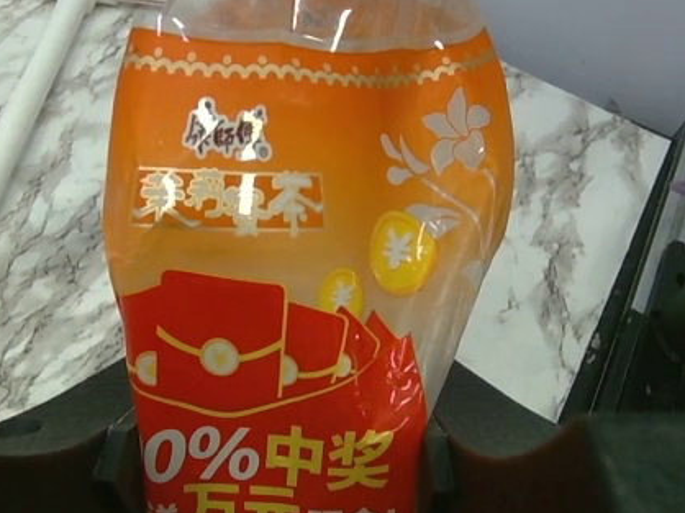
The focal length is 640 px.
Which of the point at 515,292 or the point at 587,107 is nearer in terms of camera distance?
the point at 515,292

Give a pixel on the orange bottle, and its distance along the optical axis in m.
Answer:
[289,253], 0.072 m

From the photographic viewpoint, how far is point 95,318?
40.8cm

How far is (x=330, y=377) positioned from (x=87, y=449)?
0.087ft

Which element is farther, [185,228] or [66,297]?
[66,297]

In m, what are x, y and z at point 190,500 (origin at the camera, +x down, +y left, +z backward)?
(0.029, 0.018, -0.078)

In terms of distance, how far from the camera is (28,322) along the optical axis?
39.8 cm

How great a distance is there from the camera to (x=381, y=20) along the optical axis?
0.083m

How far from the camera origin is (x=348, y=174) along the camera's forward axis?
0.076 meters

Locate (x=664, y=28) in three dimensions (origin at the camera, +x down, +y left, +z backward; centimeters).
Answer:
(-22.4, -31.6, -62.3)

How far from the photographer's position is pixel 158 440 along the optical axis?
0.252 feet

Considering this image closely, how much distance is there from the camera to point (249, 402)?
74 millimetres

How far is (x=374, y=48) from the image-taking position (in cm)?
8.1

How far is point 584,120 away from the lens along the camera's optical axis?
0.636 metres

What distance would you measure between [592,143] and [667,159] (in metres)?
0.077

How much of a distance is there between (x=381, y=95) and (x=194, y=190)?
2.7 cm

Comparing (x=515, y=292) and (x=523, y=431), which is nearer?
(x=523, y=431)
